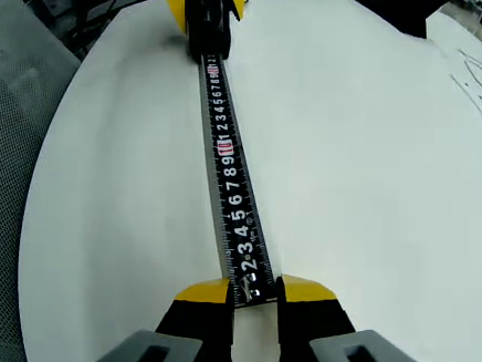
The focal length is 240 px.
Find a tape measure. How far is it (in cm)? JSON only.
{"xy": [238, 228], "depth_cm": 13.3}
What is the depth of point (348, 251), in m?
0.132
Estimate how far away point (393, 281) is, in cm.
11.9
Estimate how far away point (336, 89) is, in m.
0.213
